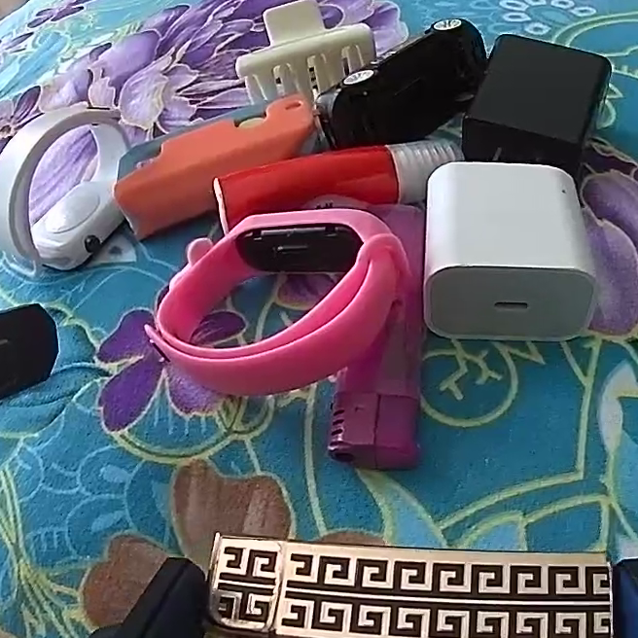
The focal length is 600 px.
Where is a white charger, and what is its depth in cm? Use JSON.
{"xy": [508, 255], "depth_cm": 13.2}
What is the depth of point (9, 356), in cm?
10.7
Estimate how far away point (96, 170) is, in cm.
19.1
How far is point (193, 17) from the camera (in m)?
0.266
